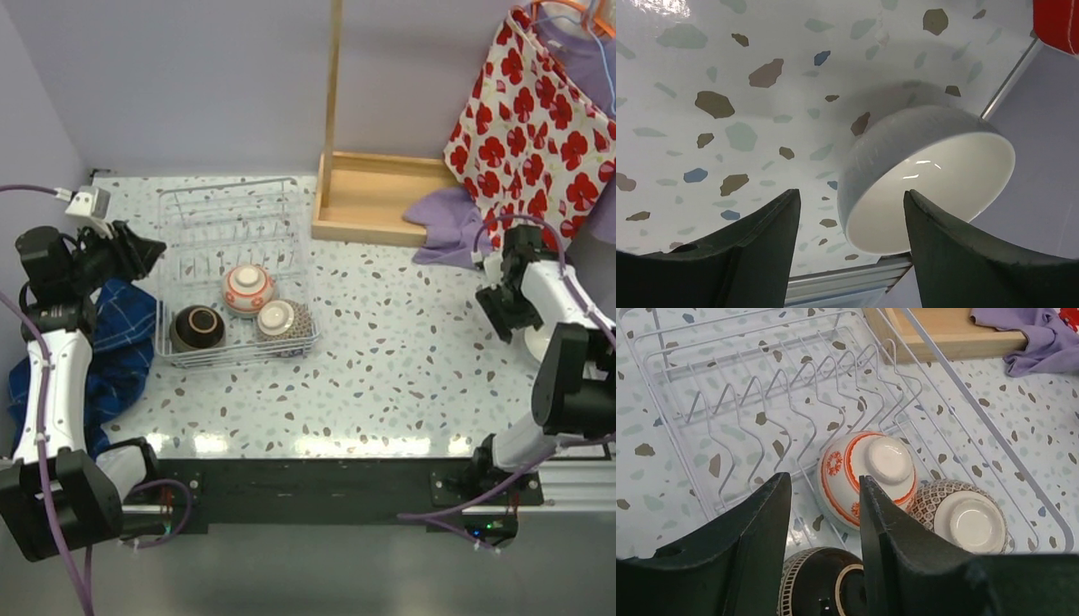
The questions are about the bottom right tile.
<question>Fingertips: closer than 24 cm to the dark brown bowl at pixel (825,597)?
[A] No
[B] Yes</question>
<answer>[B]</answer>
